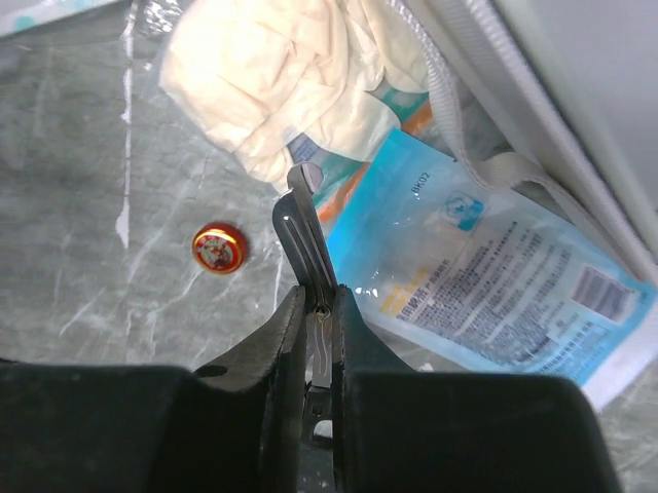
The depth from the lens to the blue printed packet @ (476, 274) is 18.5 centimetres.
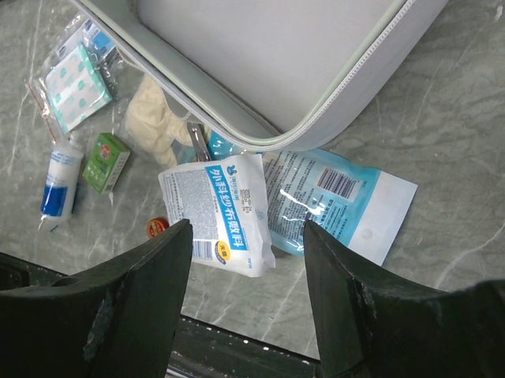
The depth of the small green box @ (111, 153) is 32.0 centimetres.
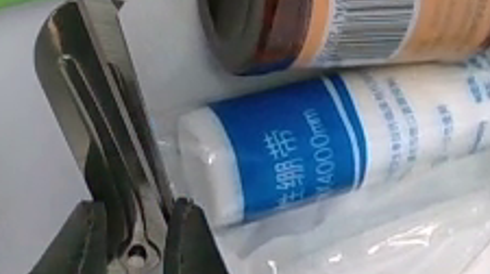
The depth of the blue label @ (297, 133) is 20.6 centimetres.
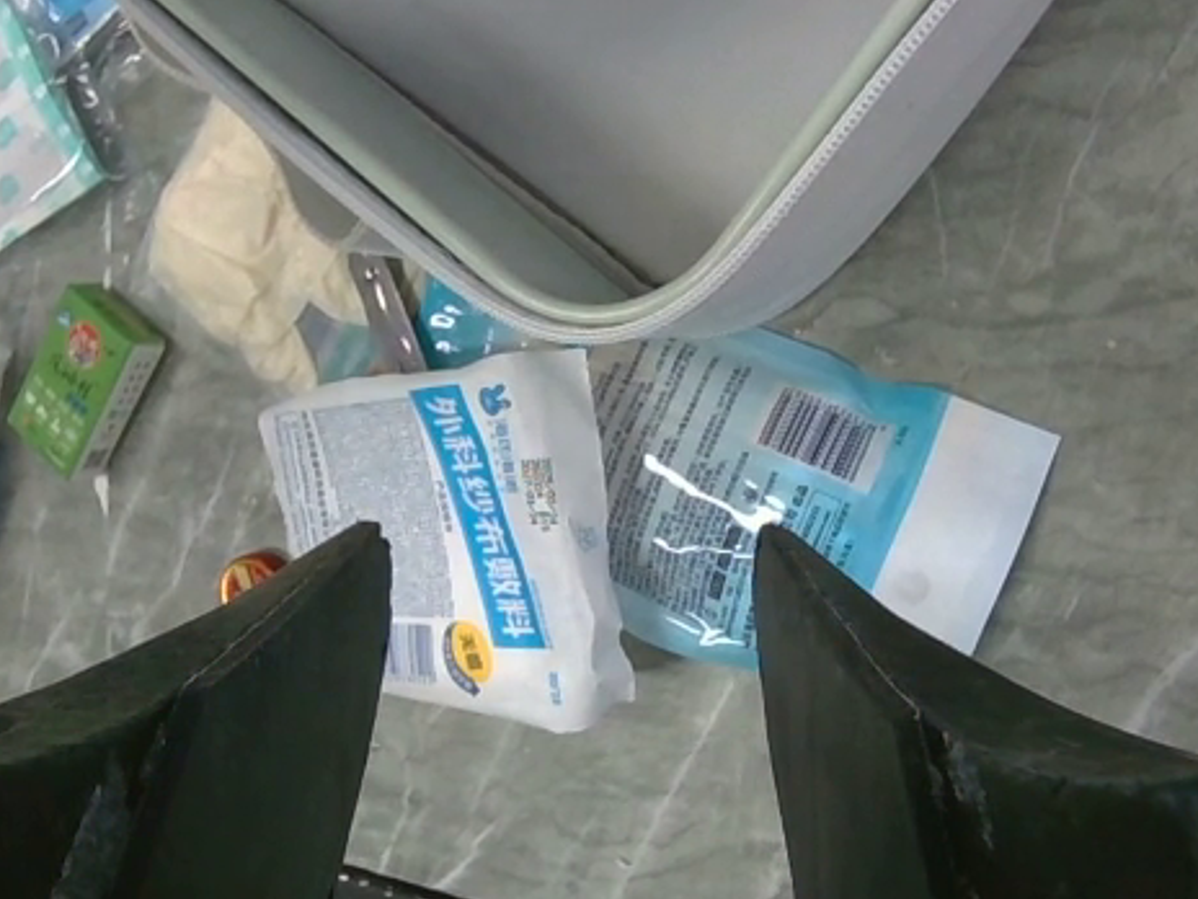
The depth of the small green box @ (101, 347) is 32.9 centimetres.
